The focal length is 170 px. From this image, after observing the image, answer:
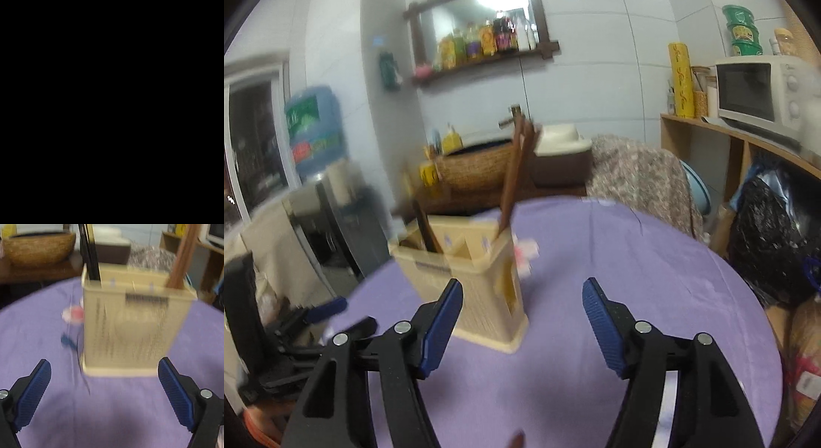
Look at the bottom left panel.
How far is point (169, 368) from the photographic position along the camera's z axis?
3.92 inches

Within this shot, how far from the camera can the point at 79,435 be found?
185 millimetres

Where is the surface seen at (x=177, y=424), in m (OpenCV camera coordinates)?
(0.097, 0.132, 0.211)

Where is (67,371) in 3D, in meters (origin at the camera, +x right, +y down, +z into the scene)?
(-0.071, 0.059, 0.262)

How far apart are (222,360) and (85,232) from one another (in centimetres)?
37.0

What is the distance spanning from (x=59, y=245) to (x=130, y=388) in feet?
2.11

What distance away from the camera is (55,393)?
8.96 inches

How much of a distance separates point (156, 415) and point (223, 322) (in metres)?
0.39

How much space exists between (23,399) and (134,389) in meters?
0.21

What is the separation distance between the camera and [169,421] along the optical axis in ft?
0.70

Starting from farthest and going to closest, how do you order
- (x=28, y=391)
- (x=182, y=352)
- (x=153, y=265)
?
(x=153, y=265) > (x=182, y=352) > (x=28, y=391)

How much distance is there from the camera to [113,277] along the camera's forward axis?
230 millimetres

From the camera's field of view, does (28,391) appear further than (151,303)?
No

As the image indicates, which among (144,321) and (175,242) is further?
(175,242)

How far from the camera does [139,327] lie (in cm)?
21.0

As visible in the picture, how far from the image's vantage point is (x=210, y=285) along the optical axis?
3.375 feet

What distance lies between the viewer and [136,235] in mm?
1062

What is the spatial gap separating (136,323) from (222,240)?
0.96m

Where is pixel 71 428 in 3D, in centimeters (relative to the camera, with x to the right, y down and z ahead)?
(-5.0, 12.2, 19.2)

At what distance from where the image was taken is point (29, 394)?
0.08m

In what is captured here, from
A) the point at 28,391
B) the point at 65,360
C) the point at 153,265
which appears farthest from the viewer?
the point at 153,265

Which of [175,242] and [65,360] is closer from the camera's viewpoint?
[65,360]

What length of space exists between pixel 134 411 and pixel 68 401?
9.5 cm
